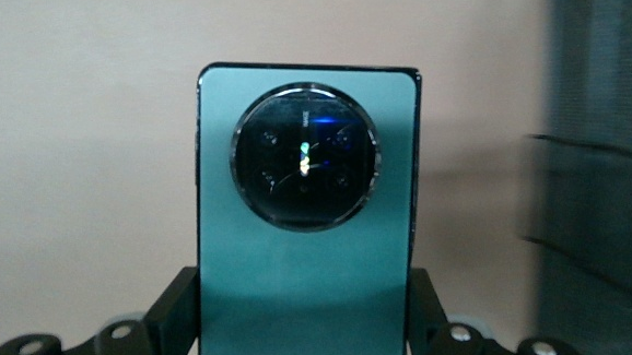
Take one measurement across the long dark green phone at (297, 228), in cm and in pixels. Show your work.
Real size ≈ 7.2 cm
Edges: (198, 227), (411, 231)
Apparent size = √((411 - 198)² + (231 - 227)²) = 213 px
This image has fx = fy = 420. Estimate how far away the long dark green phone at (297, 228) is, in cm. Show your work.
Distance from the camera = focal length · real size / apparent size = 420 · 7.2 / 213 = 14.2 cm
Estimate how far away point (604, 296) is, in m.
0.278
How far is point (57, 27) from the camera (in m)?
0.317
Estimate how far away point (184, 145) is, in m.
0.331
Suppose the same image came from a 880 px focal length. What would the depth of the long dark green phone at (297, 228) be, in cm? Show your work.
Distance from the camera = focal length · real size / apparent size = 880 · 7.2 / 213 = 29.7 cm
